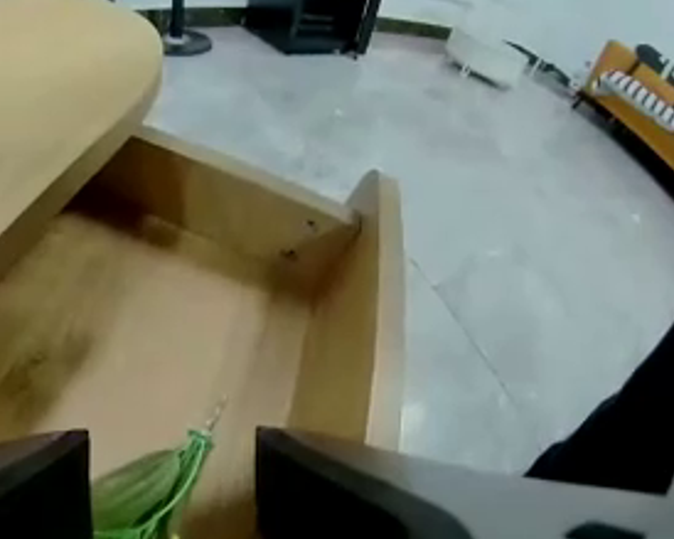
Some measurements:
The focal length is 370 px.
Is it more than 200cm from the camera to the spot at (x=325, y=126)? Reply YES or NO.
NO

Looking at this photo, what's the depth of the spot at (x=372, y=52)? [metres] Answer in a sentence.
The z-distance from the camera to the spot at (x=372, y=52) is 1.787m.

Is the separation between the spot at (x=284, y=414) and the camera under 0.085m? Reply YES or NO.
NO

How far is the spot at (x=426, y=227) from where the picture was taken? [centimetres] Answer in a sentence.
Relative to the camera, the spot at (x=426, y=227) sits at a depth of 97.4cm.

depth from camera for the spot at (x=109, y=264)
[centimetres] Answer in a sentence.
The spot at (x=109, y=264) sits 20.2cm from the camera.

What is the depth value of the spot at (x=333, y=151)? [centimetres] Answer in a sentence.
The depth of the spot at (x=333, y=151) is 105.4cm.

